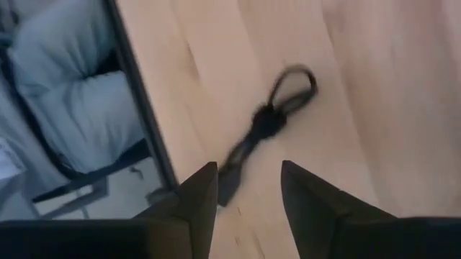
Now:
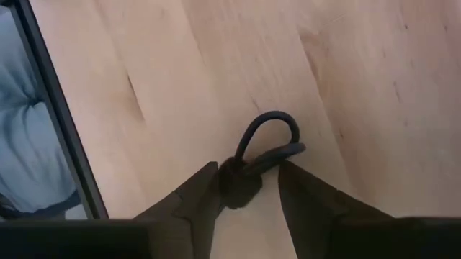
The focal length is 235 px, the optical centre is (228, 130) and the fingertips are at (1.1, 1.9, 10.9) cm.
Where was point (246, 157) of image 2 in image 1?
[277, 103]
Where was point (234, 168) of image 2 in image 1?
[269, 110]
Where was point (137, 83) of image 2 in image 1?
[195, 50]
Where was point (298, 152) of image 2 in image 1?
[315, 97]
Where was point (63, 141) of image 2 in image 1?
[136, 99]
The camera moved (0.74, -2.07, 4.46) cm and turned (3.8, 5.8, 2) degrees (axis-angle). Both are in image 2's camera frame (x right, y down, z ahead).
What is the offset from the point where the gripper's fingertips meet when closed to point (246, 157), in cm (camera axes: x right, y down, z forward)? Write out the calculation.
In image 1: (277, 103)
Lens distortion: small
With the camera's turn undone = (277, 103) rotated by (-3.8, -5.8, -2) degrees = (252, 118)
Disparity in y = 118 - 157 = -39 px
Pixels from centre = 118 - 130 = -12 px
Depth = (focal length × move down - pixels from centre × move ahead) / disparity = (235 × (-2.07) - (-12) × 4.46) / (-39) = (-486.45 - (-53.52)) / (-39) = -432.93 / (-39) = 11.1 cm
Right of the camera = (x - centre x) × depth / focal length = (246 - 228) × 11.1 / 235 = 0.9 cm
Down from the camera = (y - centre y) × depth / focal length = (157 - 130) × 11.1 / 235 = 1.3 cm
Offset = (right, down, depth) - fingertips = (0.9, 1.3, 11.1) - (1.1, 1.9, 10.9) = (-0.2, -0.6, 0.2) cm
Between the fingers? yes
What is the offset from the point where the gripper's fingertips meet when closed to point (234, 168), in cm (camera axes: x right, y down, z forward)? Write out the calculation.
In image 1: (269, 110)
Lens distortion: small
With the camera's turn undone = (269, 110) rotated by (-3.8, -5.8, -2) degrees = (244, 125)
Disparity in y = 125 - 168 = -43 px
Pixels from centre = 125 - 130 = -5 px
Depth = (focal length × move down - pixels from centre × move ahead) / disparity = (235 × (-2.07) - (-5) × 4.46) / (-43) = (-486.45 - (-22.3)) / (-43) = -464.15 / (-43) = 10.8 cm
Right of the camera = (x - centre x) × depth / focal length = (234 - 228) × 10.8 / 235 = 0.3 cm
Down from the camera = (y - centre y) × depth / focal length = (168 - 130) × 10.8 / 235 = 1.7 cm
Offset = (right, down, depth) - fingertips = (0.3, 1.7, 10.8) - (1.1, 1.9, 10.9) = (-0.8, -0.2, -0.1) cm
Between the fingers? yes
